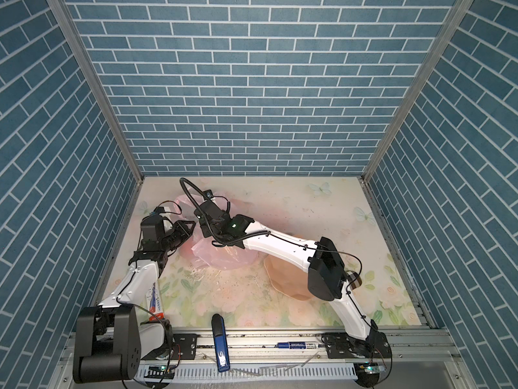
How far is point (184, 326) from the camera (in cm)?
79.8
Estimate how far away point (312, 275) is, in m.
0.506
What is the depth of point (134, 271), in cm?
55.8
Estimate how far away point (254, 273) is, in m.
0.908
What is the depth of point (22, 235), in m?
0.604
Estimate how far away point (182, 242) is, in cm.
78.8
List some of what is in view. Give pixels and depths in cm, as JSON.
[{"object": "blue black handheld device", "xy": [218, 324], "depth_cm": 77.3}]
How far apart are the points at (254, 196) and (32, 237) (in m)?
0.813
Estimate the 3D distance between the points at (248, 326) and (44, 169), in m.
0.778
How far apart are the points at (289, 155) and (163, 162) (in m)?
0.631
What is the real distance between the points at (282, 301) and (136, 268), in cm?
51.9
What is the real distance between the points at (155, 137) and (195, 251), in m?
0.593
